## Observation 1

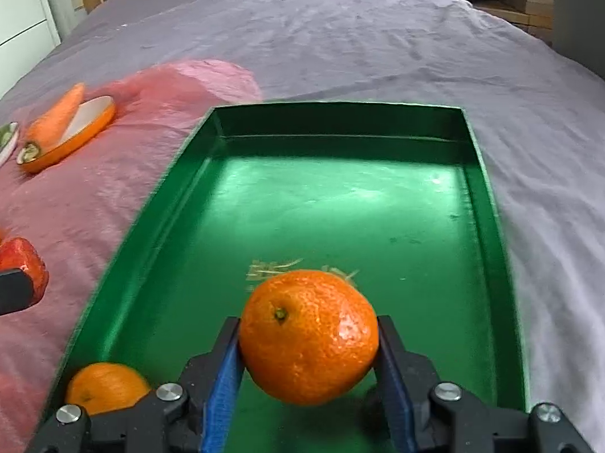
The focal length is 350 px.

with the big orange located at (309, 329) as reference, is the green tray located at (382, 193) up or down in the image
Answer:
Up
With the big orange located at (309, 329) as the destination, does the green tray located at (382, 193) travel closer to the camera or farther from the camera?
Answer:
Closer
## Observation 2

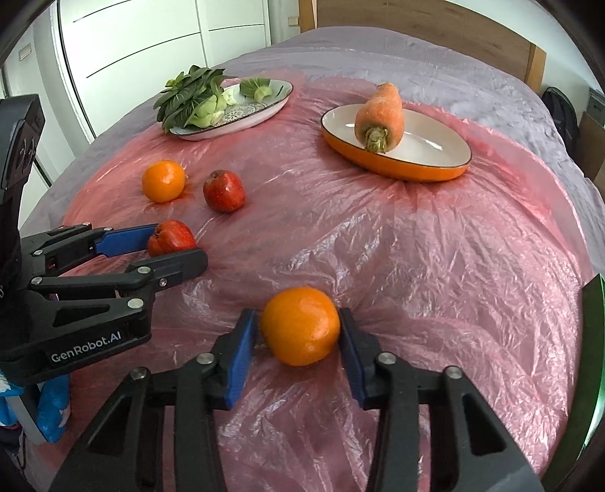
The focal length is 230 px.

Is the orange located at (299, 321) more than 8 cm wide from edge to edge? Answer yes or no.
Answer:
No
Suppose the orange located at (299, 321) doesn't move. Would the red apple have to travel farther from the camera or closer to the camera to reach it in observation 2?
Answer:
Closer
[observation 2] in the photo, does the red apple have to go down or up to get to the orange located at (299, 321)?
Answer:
Down
